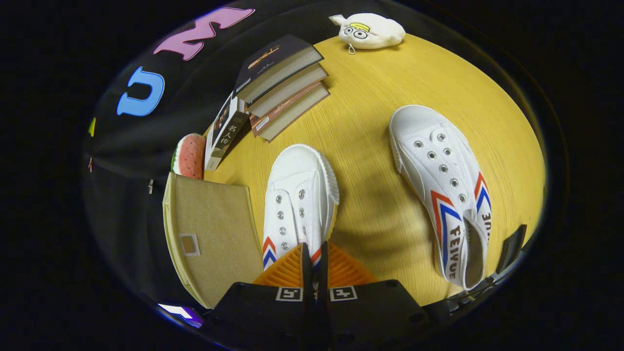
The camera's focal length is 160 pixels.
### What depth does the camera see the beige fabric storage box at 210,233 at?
204 millimeters.

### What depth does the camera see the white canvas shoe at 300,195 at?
158 millimeters.

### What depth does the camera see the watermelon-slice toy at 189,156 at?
454 millimeters.

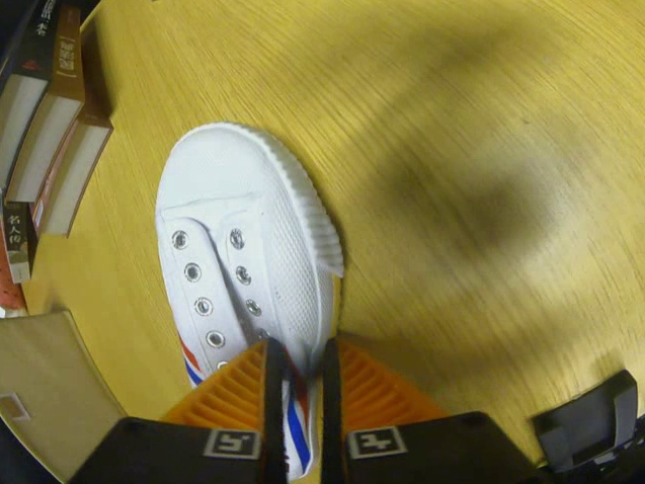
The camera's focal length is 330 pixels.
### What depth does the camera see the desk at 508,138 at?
120 millimeters.

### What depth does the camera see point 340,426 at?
81 millimeters.

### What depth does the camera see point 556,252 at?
117 millimeters.

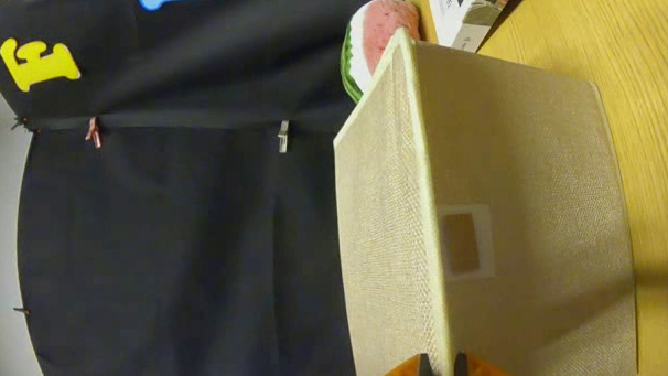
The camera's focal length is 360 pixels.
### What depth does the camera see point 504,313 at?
150 millimeters.

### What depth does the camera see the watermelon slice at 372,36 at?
527 millimeters.

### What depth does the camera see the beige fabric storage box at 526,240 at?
164 millimeters.

